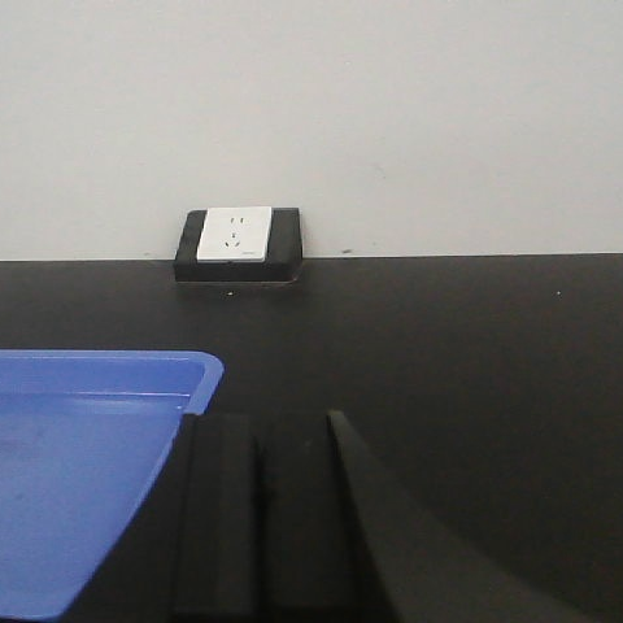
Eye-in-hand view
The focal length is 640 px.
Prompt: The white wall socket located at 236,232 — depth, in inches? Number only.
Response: 31.2

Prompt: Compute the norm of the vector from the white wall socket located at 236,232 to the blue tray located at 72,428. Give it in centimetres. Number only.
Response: 37.3

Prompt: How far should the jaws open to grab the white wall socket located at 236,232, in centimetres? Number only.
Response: 8.6

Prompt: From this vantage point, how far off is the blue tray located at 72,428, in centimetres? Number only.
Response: 48.4

